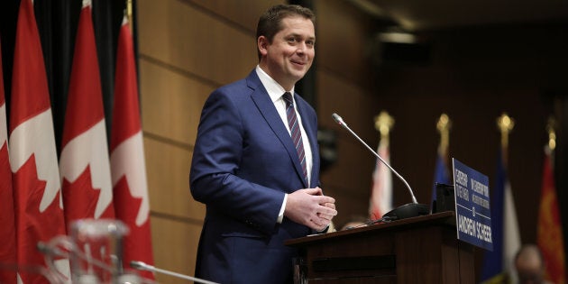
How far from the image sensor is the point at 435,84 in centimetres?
2084

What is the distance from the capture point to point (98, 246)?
3875 mm

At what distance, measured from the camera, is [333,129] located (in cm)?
1859

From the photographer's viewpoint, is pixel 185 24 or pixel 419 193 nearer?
pixel 185 24

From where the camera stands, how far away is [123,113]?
9610 mm

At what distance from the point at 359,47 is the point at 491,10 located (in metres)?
1.48

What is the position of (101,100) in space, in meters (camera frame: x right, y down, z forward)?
(-0.87, -0.20, 9.11)

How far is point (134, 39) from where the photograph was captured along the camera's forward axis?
10.7m

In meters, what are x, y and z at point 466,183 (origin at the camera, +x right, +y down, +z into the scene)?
(0.57, 0.13, 5.96)

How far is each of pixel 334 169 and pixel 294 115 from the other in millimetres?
12027

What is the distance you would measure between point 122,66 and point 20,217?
205 cm

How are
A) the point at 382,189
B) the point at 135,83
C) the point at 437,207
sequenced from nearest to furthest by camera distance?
the point at 437,207 < the point at 135,83 < the point at 382,189

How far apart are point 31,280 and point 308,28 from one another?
1.77 meters

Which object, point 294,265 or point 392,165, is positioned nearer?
point 294,265

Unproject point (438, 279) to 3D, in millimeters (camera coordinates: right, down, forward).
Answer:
(456, 407, 5657)

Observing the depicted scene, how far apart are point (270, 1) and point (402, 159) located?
549 centimetres

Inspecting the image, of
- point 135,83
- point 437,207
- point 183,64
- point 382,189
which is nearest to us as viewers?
point 437,207

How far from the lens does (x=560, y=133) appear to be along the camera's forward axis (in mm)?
20259

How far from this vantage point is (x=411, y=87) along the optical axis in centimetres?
2096

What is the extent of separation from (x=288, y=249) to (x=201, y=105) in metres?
7.24

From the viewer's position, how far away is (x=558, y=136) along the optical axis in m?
20.3

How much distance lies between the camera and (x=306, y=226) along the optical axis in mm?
6604

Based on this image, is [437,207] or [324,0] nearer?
[437,207]
